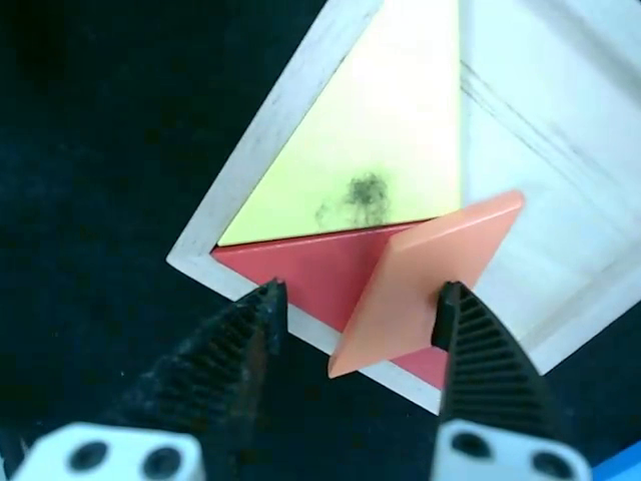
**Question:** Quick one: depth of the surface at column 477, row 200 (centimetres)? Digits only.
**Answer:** 13.2

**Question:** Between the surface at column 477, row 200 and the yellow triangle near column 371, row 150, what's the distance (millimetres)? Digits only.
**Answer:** 36

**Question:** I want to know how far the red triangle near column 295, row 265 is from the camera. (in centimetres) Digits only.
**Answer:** 13.8

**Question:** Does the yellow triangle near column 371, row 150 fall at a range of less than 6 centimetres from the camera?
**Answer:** no

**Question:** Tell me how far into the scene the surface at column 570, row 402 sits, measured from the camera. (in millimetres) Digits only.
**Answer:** 167

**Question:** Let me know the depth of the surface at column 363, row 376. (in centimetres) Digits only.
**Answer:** 16.3

